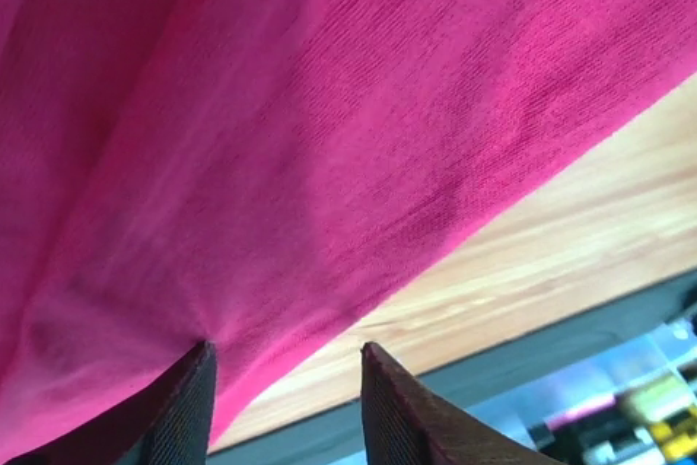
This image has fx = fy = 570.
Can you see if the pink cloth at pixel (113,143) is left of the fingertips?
yes
